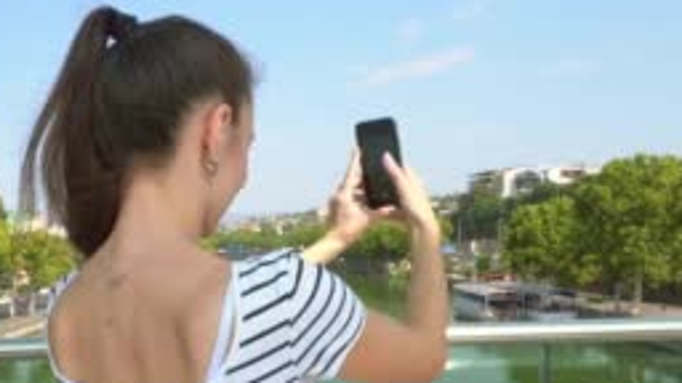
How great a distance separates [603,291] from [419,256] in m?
51.6

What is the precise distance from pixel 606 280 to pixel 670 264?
24.9 ft

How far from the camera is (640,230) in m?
40.2

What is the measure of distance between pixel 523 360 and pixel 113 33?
1.47 meters

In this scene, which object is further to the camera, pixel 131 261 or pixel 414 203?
pixel 414 203

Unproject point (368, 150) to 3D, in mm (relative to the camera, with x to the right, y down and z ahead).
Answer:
(28, -46, 1037)

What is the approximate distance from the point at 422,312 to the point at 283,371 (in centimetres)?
18

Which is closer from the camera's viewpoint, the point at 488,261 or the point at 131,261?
the point at 131,261

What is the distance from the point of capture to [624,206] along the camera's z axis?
41.9m

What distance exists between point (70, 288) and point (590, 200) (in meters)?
45.4

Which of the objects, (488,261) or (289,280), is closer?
(289,280)

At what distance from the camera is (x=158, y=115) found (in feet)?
2.69

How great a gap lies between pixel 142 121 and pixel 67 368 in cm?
24

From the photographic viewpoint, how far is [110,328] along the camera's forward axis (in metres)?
0.76

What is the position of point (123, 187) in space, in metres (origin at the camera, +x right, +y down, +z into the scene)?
(-0.21, 0.00, 0.84)

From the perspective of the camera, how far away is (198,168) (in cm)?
85

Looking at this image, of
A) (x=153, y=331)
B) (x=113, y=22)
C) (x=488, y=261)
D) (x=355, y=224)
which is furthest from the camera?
(x=488, y=261)

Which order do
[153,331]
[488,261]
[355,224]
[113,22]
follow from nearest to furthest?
[153,331] < [113,22] < [355,224] < [488,261]

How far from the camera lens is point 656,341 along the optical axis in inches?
84.6

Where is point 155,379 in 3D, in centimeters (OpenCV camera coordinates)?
(-16, 16, 74)

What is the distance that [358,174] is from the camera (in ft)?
3.58

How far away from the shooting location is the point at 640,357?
7.35 feet

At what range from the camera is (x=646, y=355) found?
88.2 inches
